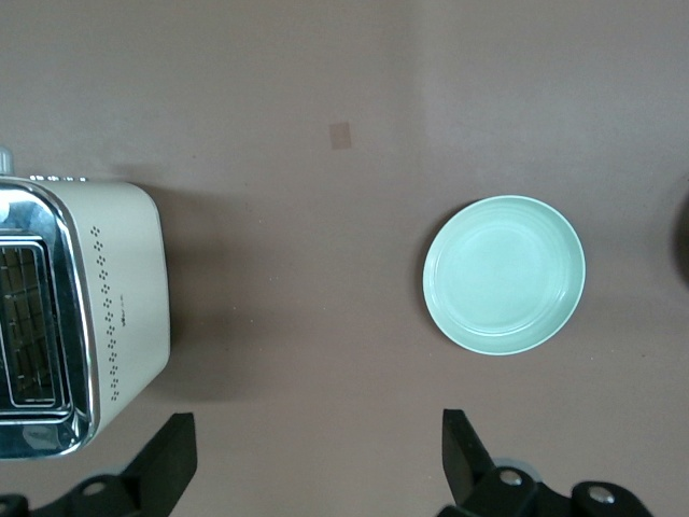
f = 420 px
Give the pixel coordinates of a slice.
I don't see a slice.
Find the pale mint-green plate. Give the pixel, then the depth in meters.
column 504, row 275, 0.522 m
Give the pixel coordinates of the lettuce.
I can't see the lettuce here.
Give the pixel coordinates of the toaster.
column 109, row 302
